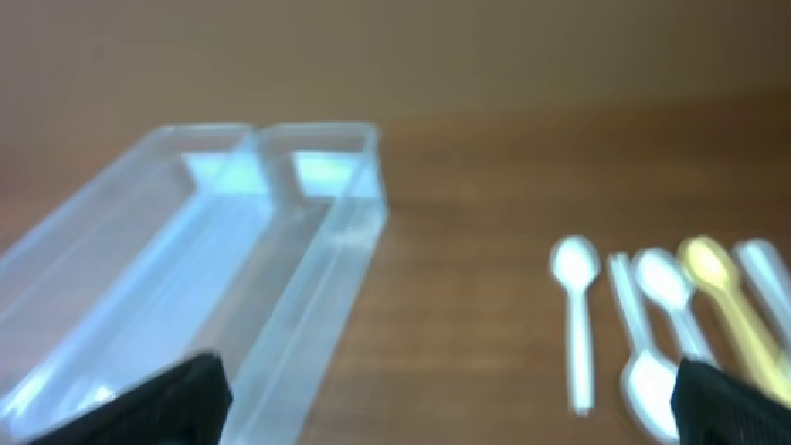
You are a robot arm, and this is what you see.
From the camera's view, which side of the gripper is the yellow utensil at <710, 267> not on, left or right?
left
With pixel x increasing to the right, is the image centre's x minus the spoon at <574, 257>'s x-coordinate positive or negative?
negative
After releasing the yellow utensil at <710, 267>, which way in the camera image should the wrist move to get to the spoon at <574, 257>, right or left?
left
